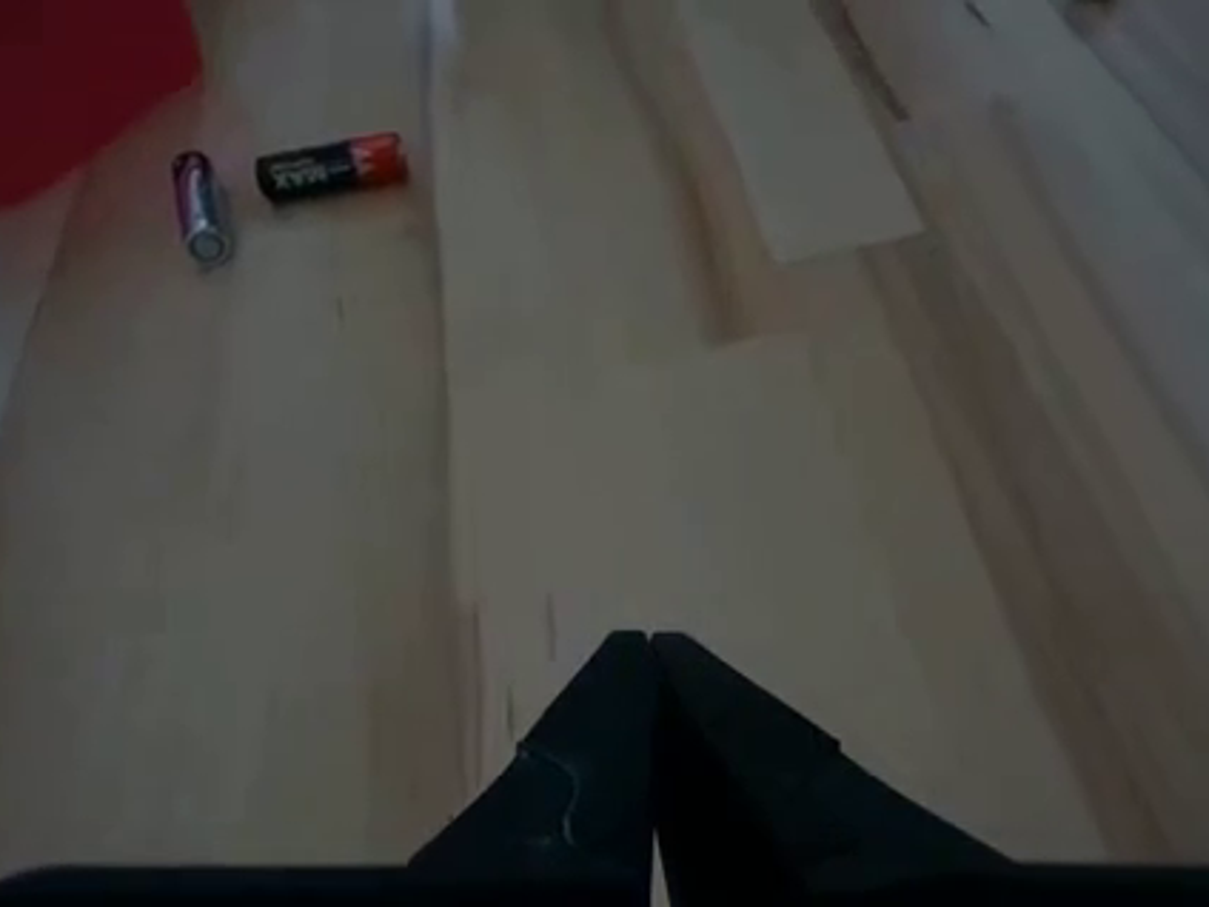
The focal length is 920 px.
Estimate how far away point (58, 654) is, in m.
0.222
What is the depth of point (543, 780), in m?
0.069
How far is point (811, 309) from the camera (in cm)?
24.1
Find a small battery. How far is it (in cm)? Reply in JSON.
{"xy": [352, 166], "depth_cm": 30.2}
